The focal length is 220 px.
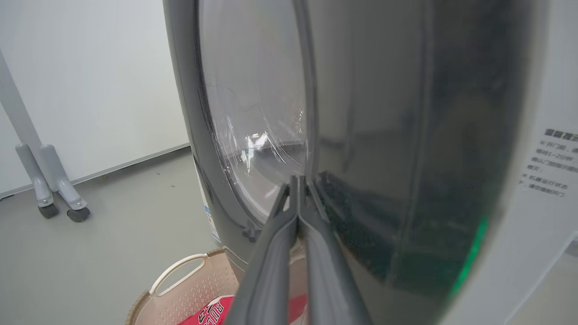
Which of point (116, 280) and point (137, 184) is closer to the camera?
point (116, 280)

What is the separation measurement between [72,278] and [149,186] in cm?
40.6

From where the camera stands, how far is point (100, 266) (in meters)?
0.551

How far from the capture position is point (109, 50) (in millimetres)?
761

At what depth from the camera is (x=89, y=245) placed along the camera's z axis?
61.0cm

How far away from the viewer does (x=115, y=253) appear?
0.592m

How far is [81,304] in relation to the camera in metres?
0.459

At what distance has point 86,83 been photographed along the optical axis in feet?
2.417

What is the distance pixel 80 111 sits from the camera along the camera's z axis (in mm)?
746

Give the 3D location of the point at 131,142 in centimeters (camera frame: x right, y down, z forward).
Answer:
(-62.4, -7.3, 89.1)

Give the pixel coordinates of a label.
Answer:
(548, 163)

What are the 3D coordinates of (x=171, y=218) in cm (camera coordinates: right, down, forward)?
(-37.1, 18.9, 71.8)

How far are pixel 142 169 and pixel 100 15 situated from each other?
23.50 inches

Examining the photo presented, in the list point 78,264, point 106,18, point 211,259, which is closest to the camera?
point 211,259

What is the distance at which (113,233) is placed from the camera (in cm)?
65.7

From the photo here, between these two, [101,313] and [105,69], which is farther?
[105,69]

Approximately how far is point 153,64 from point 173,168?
436mm

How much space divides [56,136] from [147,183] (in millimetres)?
326
